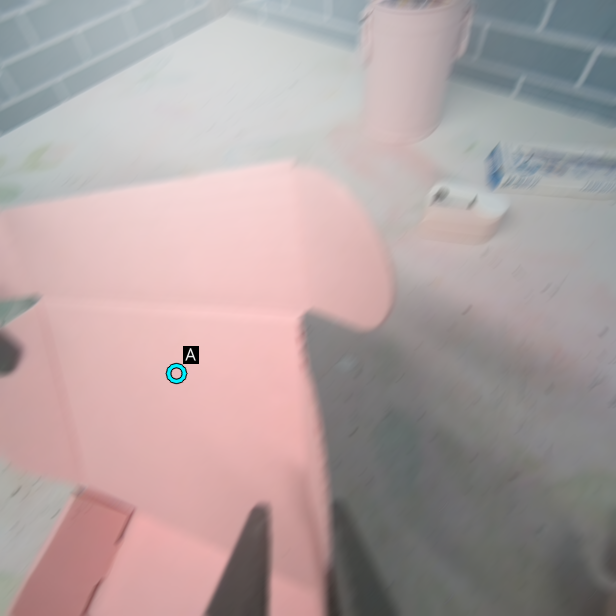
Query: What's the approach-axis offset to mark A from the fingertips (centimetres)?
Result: 5.3 cm
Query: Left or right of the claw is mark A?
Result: left
